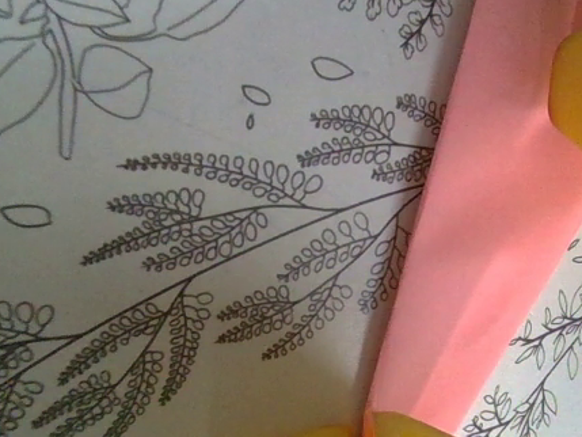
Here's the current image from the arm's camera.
Let me know the depth of point (368, 41). Answer: Approx. 8.6 cm
What's the depth to the sheet at pixel (506, 193)? Answer: Approx. 9.7 cm
From where this photo was taken, how far away is point (398, 292)? Answer: Approx. 9.2 cm
Quick one: depth of point (369, 243)? Answer: Approx. 8.9 cm
distance the sheet at pixel (506, 193) and point (506, 143) Answer: Approx. 0.9 cm
Under 20 cm from the camera, point (400, 334)? Answer yes or no. Answer: Yes
Please compute the straight-line distance between point (170, 383) and point (369, 243). Answer: Approx. 3.8 cm
What's the camera depth reading for point (8, 337)? Answer: Approx. 7.1 cm
